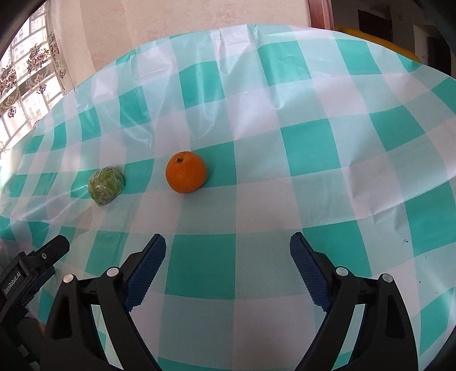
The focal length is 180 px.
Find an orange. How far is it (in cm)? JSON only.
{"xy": [186, 172], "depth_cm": 16.8}
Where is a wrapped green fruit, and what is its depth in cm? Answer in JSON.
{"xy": [106, 185], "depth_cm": 18.9}
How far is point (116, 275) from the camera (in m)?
0.063
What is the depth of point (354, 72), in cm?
14.3
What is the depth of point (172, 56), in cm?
17.7
